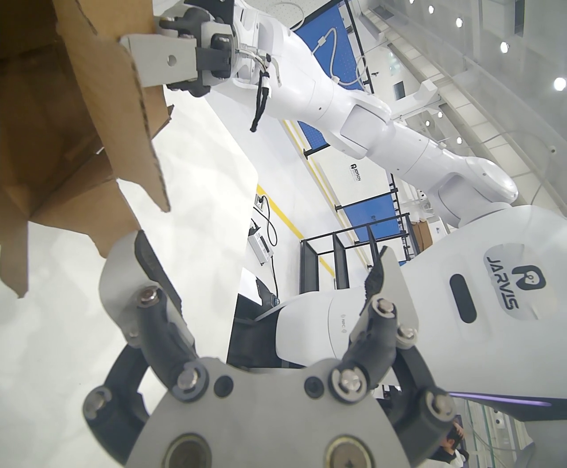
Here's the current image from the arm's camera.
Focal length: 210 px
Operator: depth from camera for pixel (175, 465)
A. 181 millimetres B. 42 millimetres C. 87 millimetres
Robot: B
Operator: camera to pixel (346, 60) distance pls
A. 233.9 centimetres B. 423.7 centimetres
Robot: A
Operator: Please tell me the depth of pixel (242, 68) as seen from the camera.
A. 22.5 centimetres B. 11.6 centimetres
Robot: A
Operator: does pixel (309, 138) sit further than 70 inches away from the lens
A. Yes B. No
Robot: A
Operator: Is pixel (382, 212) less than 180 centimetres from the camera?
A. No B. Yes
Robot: A
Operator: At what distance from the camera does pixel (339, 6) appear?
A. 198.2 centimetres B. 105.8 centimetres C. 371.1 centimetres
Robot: A
